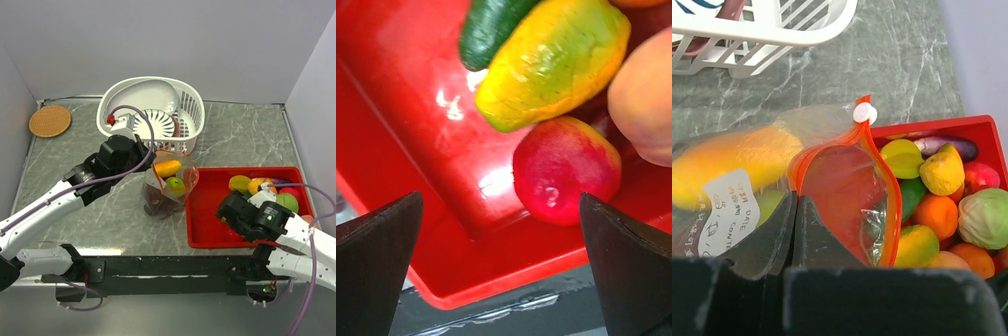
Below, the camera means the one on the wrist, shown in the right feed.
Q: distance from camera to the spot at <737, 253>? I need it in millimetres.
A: About 81mm
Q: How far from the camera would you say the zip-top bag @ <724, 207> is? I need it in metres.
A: About 0.241m
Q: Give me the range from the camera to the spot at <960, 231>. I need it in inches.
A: About 21.3in
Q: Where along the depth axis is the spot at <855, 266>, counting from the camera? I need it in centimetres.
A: About 7.7cm
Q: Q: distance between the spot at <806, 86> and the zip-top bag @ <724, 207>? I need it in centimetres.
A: About 28.4cm
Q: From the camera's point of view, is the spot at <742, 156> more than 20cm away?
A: Yep
